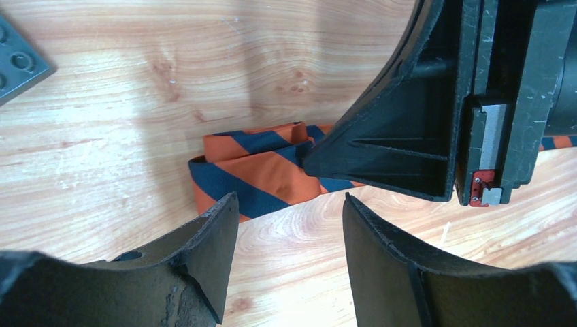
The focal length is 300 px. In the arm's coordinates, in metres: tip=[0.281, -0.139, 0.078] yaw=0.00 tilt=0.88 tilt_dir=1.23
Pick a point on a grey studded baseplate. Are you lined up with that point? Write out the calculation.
Grey studded baseplate: at (24, 68)
Going straight down, the gripper lands at: (270, 190)
Error right in the image: about -0.124 m
Error up in the image: about 0.064 m
Image right, in the arm's axes = (cos(yaw), sin(yaw)) = (cos(0.00), sin(0.00)) = (1.000, 0.000)
Image up, in the arm's axes = (-sin(yaw), cos(yaw)) = (0.000, 1.000)
Move = error right * image right + error up * image up = -0.124 * (1.000, 0.000) + 0.064 * (0.000, 1.000) = (-0.124, 0.064) m
New position = tip + move = (0.281, -0.139) + (-0.124, 0.064) = (0.157, -0.075) m
Distance to move = sqrt((-0.124)^2 + 0.064^2) = 0.140 m
Lined up (within 0.02 m)? 0.140 >= 0.02, so no
